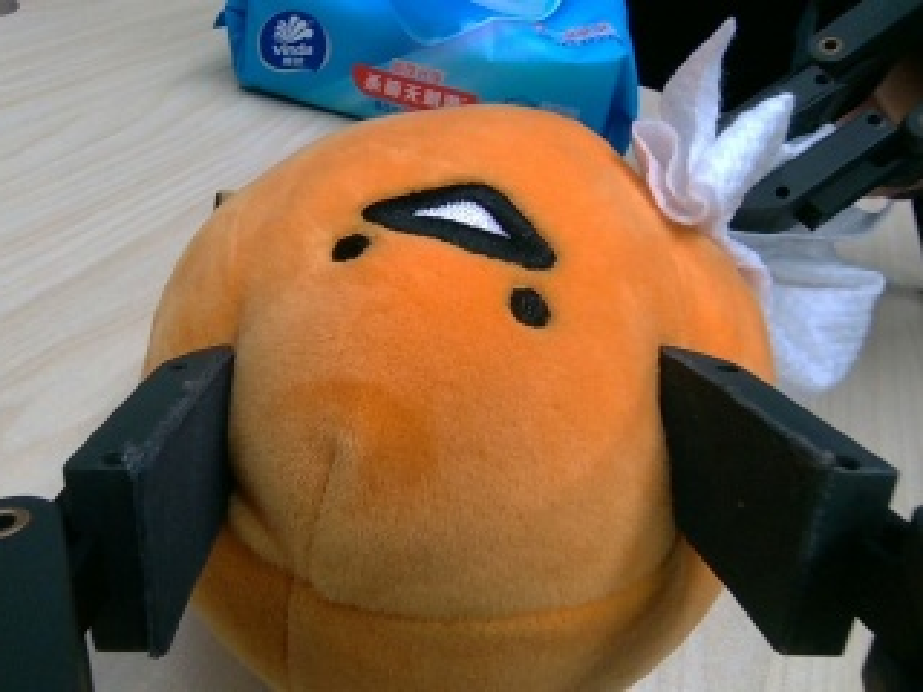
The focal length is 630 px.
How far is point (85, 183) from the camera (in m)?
0.247
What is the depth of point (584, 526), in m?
0.072
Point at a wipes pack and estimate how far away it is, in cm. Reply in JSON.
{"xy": [367, 59], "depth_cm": 29.5}
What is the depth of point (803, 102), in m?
0.149
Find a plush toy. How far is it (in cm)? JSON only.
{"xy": [448, 281], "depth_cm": 7.7}
